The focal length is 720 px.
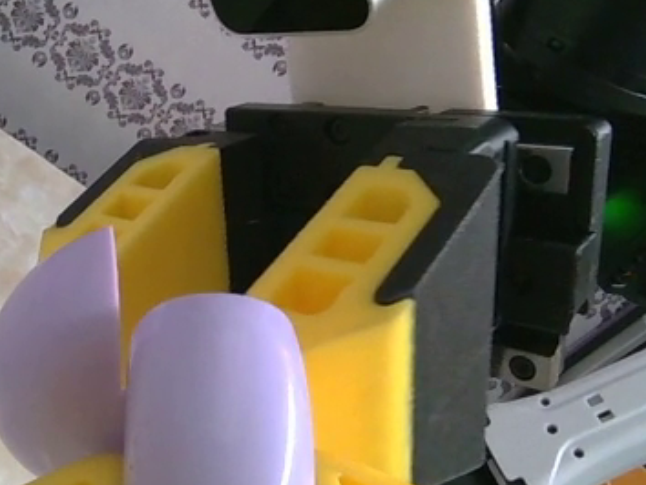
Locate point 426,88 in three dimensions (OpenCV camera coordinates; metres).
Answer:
(0.023, -0.035, 0.166)

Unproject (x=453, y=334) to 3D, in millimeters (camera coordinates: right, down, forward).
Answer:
(21, 15, 121)

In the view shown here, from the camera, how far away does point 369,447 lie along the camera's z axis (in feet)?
0.36

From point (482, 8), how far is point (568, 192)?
0.137 ft

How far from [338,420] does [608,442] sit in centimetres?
37.3

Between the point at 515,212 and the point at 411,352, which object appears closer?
the point at 411,352

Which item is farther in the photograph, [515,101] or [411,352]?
[515,101]

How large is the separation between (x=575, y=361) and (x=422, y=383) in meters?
0.67

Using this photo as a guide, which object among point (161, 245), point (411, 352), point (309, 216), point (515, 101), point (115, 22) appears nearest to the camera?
point (411, 352)

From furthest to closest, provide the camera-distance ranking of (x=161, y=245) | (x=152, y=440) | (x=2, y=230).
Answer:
(x=2, y=230), (x=161, y=245), (x=152, y=440)

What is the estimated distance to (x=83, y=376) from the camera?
0.09m

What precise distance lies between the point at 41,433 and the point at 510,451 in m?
0.39

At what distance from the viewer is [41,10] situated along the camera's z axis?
1.985 ft

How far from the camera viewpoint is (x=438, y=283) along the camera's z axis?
0.12 metres

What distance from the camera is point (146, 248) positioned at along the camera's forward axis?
14.0 centimetres

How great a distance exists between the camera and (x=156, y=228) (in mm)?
142

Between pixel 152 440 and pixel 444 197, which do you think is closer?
pixel 152 440

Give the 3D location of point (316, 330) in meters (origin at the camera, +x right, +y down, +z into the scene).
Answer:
(-0.001, 0.013, 0.105)

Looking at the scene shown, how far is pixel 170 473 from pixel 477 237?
73 millimetres

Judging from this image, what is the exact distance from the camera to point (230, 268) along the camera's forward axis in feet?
0.55

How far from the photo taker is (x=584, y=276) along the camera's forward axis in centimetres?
16.0

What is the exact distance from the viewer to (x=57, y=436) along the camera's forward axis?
3.51 inches
